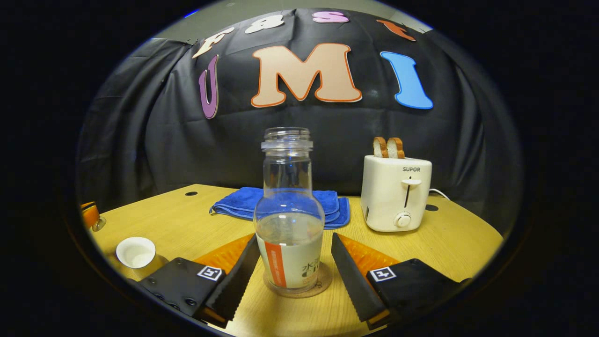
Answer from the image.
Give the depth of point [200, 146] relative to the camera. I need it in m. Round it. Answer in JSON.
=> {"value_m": 0.57}
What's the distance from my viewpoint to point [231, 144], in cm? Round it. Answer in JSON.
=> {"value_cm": 53}
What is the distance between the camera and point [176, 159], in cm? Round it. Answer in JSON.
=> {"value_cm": 63}
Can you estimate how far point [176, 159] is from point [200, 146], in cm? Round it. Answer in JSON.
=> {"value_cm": 26}
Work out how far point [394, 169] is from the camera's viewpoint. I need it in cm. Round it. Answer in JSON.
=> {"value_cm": 22}
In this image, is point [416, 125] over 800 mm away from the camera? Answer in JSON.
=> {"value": false}
